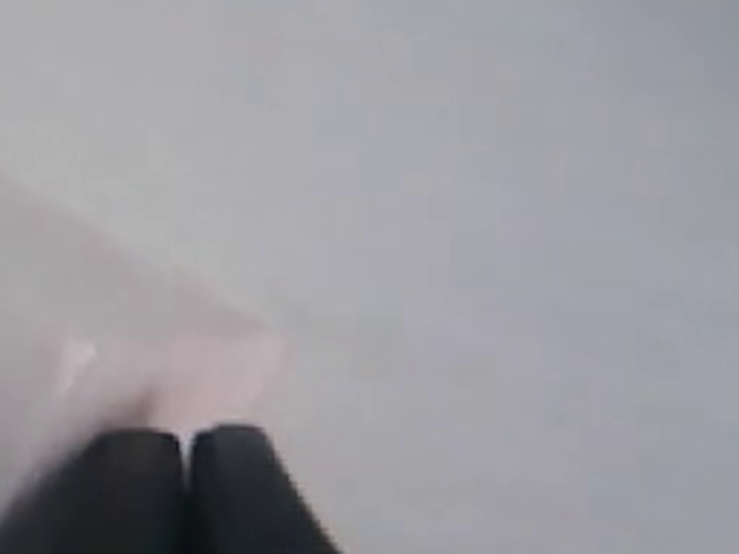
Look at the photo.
> dist the surface at (73, 10) to the surface at (99, 246)?
3.4cm
> What's the camera depth reading for the surface at (445, 341)?
18.2cm
> In this picture, how far from the camera is the surface at (99, 246)?
18.6cm
> In this picture, how far from the camera is the surface at (422, 203)?
18.3cm
> how far away is the surface at (174, 255) from the camera in this shot
18.7cm
